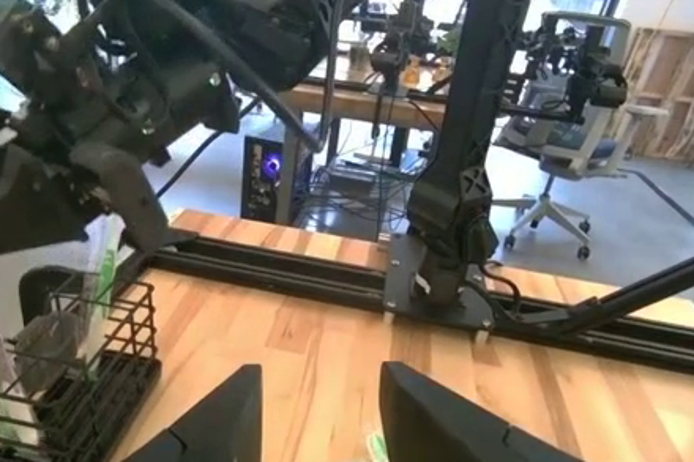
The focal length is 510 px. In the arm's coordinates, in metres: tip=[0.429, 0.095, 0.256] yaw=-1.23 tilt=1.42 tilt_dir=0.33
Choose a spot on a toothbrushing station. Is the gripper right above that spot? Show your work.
Toothbrushing station: pixel (63, 396)
Going straight down, the gripper lands: below the picture
Error right in the picture ≈ -0.171 m
Error up in the picture ≈ 0.233 m
Picture right, in the arm's axes = (cos(yaw), sin(yaw)) = (cos(-1.23), sin(-1.23)) = (0.334, -0.942)
Picture up, in the arm's axes = (-sin(yaw), cos(yaw)) = (0.942, 0.334)
Move = error right · picture right + error up · picture up = -0.171 · (0.334, -0.942) + 0.233 · (0.942, 0.334) = (0.162, 0.239) m
New position = tip + move = (0.429, 0.095) + (0.162, 0.239) = (0.591, 0.334) m
Length of the move = √(0.162² + 0.239²) = 0.289 m
Lined up (within 0.02 m)? 0.289 ≥ 0.02, so no
